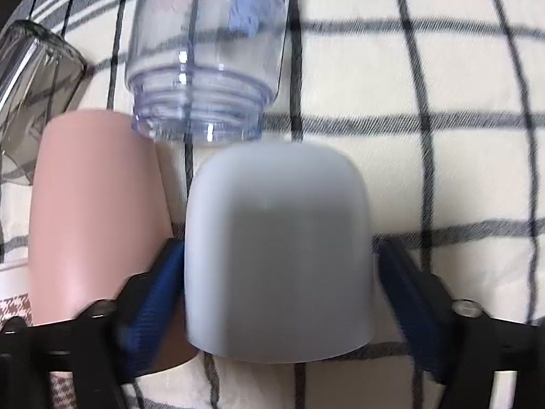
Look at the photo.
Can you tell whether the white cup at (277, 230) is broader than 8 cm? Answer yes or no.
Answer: No.
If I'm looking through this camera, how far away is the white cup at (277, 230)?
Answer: Depth: 8.6 cm.
